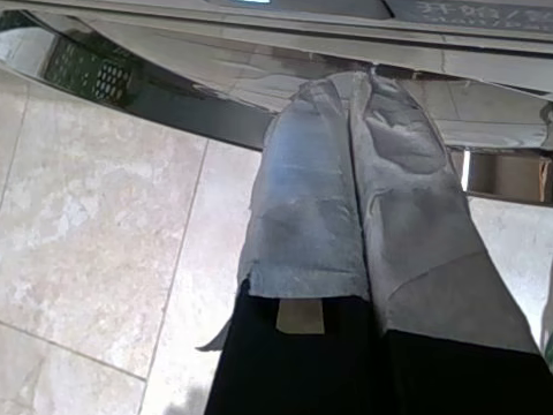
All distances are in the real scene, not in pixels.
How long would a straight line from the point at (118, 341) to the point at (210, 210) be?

Around 247 millimeters.

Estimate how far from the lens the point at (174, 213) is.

I'd estimate 1116 millimeters.

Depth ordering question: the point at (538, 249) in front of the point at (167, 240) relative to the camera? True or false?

True.

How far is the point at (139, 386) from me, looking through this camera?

The depth is 1128 millimeters.

